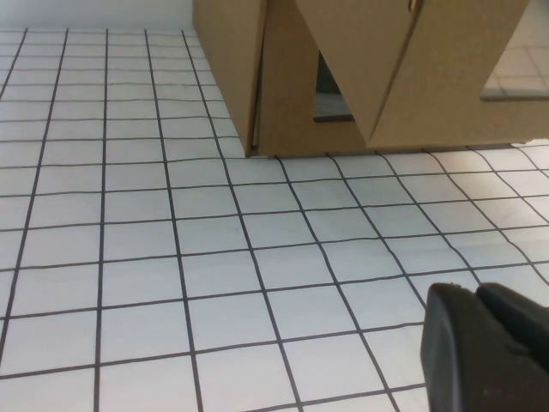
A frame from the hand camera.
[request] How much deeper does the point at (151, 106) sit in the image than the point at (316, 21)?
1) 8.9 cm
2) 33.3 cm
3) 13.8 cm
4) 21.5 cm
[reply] 4) 21.5 cm
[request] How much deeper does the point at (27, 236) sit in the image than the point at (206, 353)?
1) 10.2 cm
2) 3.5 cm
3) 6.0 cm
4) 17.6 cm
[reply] 3) 6.0 cm
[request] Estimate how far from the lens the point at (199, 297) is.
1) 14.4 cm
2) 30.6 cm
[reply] 2) 30.6 cm
